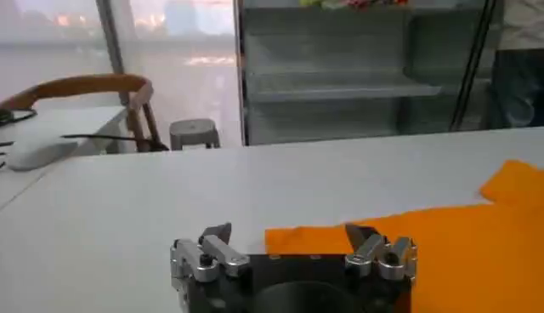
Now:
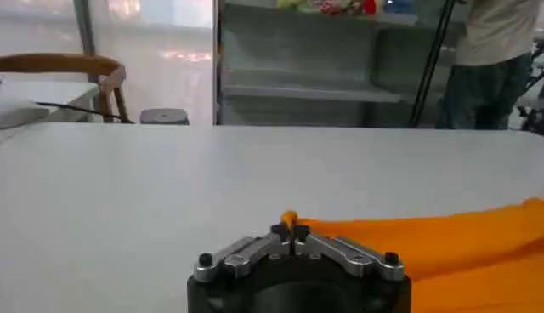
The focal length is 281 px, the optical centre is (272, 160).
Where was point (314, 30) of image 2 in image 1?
[341, 24]
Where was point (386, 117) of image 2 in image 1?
[425, 111]
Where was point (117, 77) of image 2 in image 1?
[145, 93]
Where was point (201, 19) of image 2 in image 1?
[222, 23]
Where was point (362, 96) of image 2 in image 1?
[397, 91]
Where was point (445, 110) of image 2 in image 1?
[495, 100]
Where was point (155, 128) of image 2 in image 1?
[182, 156]
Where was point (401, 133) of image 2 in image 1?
[454, 139]
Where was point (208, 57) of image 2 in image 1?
[232, 62]
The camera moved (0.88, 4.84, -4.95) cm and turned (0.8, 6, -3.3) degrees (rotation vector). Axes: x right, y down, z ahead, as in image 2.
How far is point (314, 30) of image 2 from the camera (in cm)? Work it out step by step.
Match in image 1: (341, 24)
Lens distortion: small
Corrected for the turn = (341, 24) rotated by (-0.8, -6, 3.3) degrees = (317, 35)
Shift in y = 35 - 30 = 5 px, too small to triangulate
Depth by eye: about 153.9 cm
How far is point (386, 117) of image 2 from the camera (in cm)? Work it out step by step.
Match in image 1: (425, 111)
Lens distortion: small
Corrected for the turn = (425, 111) rotated by (-0.8, -6, 3.3) degrees = (391, 125)
Shift in y = 125 - 117 = 8 px, too small to triangulate
Depth by eye: about 159.0 cm
